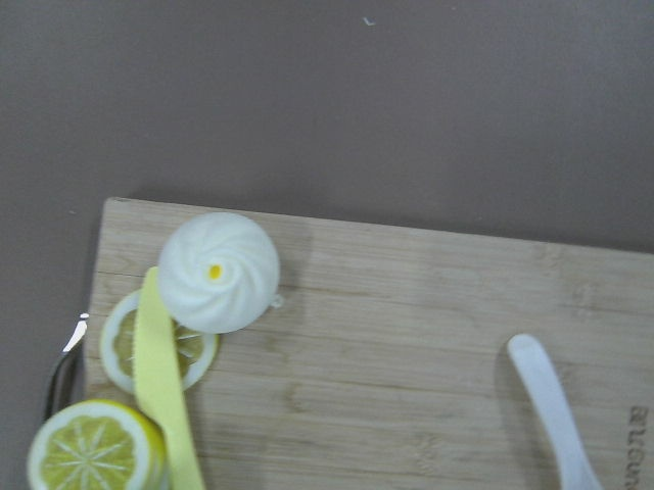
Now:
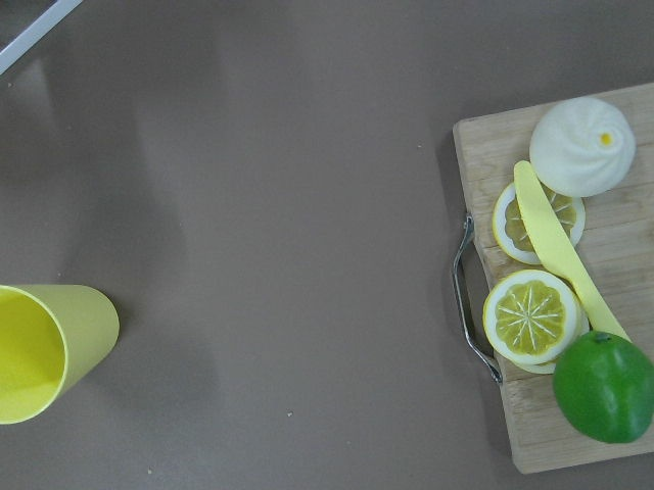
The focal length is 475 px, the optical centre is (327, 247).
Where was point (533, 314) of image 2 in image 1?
[95, 460]
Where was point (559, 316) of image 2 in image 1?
[126, 471]
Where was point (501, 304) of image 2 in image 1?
[58, 436]
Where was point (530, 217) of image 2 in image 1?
[143, 337]
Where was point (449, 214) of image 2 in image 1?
[77, 302]
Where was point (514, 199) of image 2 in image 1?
[136, 309]
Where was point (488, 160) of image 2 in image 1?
[127, 254]
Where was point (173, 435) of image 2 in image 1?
out of view
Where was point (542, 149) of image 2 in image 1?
[162, 261]
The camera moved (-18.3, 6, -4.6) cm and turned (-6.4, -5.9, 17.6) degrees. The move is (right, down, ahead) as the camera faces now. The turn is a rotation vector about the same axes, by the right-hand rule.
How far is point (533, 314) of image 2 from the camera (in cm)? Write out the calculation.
In image 1: (95, 460)
Lens distortion: small
Corrected for the turn = (95, 460) rotated by (6.4, 5.9, -17.6) degrees = (222, 441)
Shift in x = 222 − 533 = -311 px
Pixels from centre = 222 − 327 = -105 px
Depth = (focal length × move right − pixels from centre × move ahead) / shift = (475 × (-18.3) − (-105) × (-4.6)) / (-311) = (-8692.5 − 483) / (-311) = -9175.5 / (-311) = 29.5 cm
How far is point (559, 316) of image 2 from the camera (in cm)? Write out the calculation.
In image 1: (126, 471)
Lens distortion: small
Corrected for the turn = (126, 471) rotated by (6.4, 5.9, -17.6) degrees = (251, 443)
Shift in x = 251 − 559 = -308 px
Pixels from centre = 251 − 327 = -76 px
Depth = (focal length × move right − pixels from centre × move ahead) / shift = (475 × (-18.3) − (-76) × (-4.6)) / (-308) = (-8692.5 − 349.6) / (-308) = -9042.1 / (-308) = 29.4 cm
